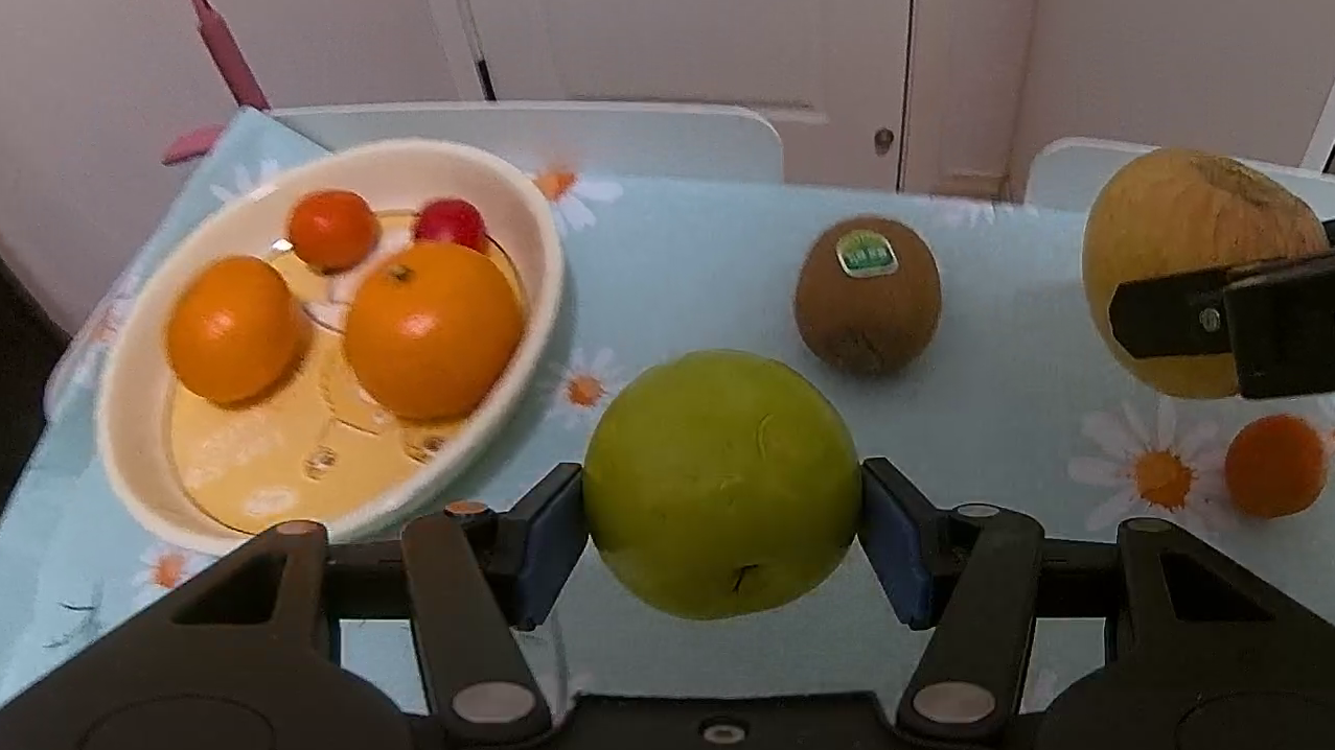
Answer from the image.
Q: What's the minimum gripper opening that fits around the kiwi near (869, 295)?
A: 5.0cm
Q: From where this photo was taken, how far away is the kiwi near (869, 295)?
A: 24.7cm
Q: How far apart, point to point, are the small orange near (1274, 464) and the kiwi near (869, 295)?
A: 14.6cm
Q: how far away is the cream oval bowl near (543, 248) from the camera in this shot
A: 27.5cm
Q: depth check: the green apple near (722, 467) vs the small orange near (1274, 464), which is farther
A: The small orange
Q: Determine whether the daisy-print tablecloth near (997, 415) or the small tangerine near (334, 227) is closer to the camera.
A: The daisy-print tablecloth
